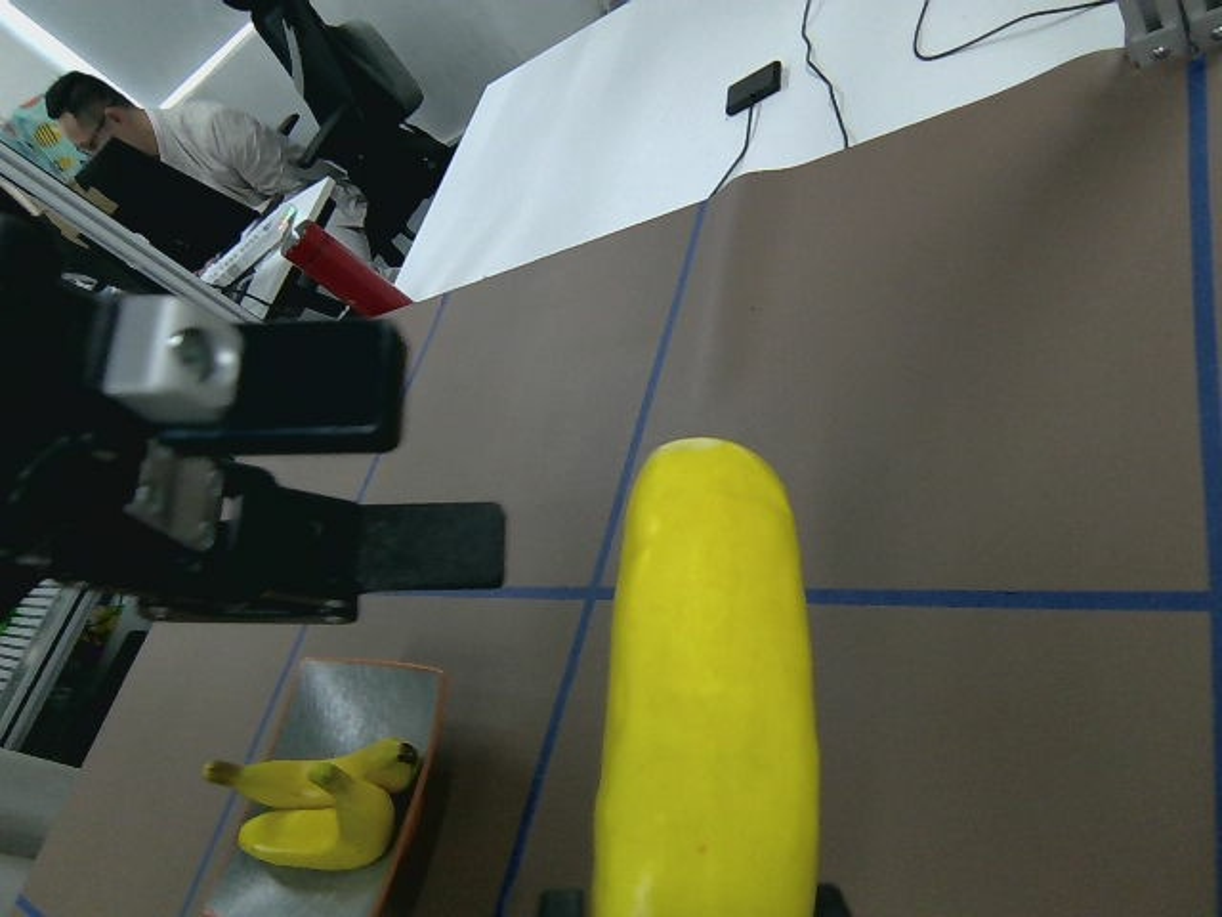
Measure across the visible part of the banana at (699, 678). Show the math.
Real span ≈ 3.2 cm
Endpoints: (610, 676), (812, 682)
Span in the image = √((812 − 610)² + (682 − 676)²) = 202 px
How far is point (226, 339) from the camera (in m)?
0.137
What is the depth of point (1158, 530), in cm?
43.5
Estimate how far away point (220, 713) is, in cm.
95.3
